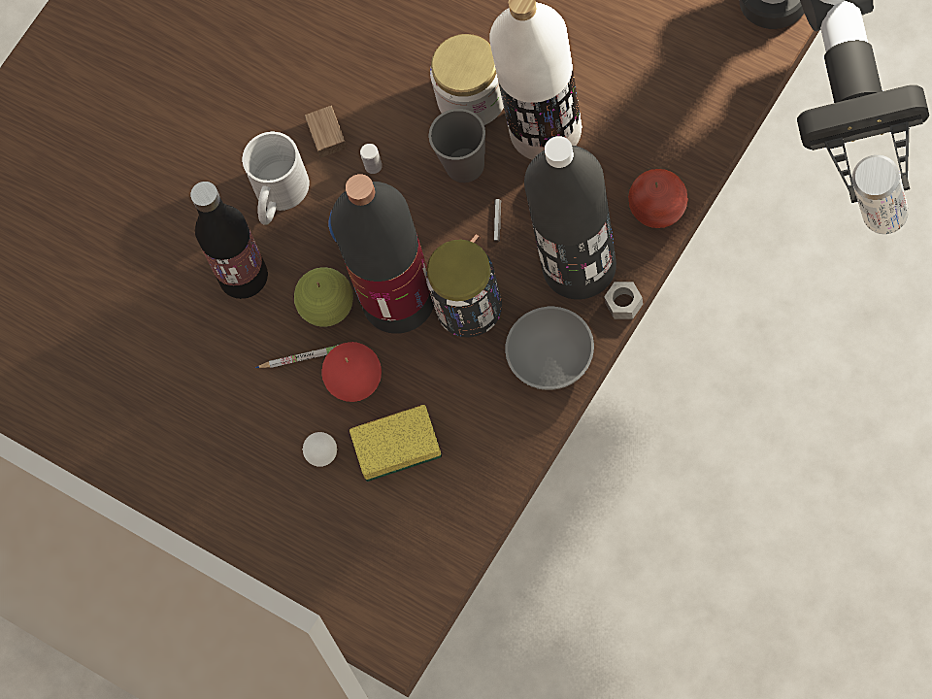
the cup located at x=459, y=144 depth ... 10.3 feet.
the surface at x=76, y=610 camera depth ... 11.0 feet.
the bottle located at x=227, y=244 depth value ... 9.8 feet.
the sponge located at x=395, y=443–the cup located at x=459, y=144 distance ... 1.3 feet.
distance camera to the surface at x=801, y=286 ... 13.2 feet.
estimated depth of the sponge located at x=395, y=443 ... 9.9 feet.
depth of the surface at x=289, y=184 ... 10.2 feet.
